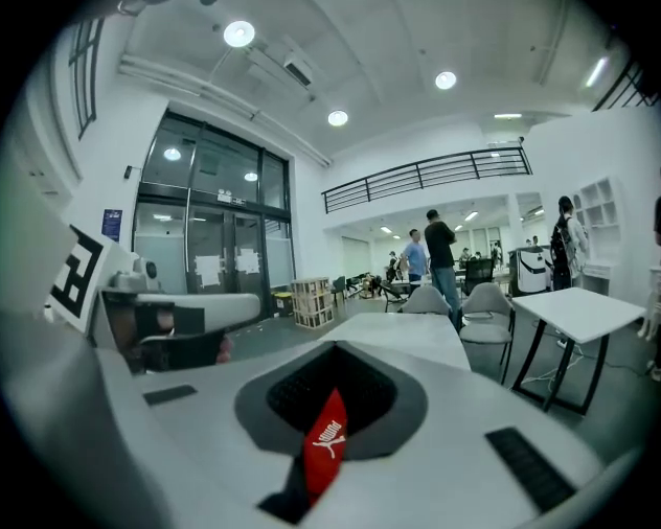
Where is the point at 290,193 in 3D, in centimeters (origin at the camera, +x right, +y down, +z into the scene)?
(-115.6, -201.5, 423.4)

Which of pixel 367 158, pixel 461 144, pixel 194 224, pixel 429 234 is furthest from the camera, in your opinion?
pixel 367 158

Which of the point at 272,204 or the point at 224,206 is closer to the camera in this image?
the point at 224,206

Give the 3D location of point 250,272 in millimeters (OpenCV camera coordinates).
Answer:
(-1750, 173, 3259)

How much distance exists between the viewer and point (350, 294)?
5.534 metres

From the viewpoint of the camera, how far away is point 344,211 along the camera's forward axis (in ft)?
15.497

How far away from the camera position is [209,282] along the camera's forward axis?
254.8 centimetres

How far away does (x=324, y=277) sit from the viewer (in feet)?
10.115

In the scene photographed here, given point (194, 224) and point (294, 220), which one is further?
point (294, 220)

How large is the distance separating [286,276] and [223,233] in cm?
183.6

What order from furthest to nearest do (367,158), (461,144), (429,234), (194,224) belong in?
(367,158)
(461,144)
(194,224)
(429,234)

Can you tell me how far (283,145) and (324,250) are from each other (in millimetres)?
3314

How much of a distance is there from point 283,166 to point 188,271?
149.40 inches

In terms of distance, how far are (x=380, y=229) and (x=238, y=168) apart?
4661 millimetres

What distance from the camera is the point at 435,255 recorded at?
6.382 feet

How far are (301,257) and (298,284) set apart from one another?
4.231 ft

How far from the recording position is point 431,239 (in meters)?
1.970

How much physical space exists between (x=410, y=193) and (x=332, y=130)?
2.860m

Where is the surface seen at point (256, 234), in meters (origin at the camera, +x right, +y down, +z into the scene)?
(-1.702, -0.685, 3.439)

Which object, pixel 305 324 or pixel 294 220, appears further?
pixel 294 220

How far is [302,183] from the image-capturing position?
4325 mm

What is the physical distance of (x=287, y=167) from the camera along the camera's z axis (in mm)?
4251

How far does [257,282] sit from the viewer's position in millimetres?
3385
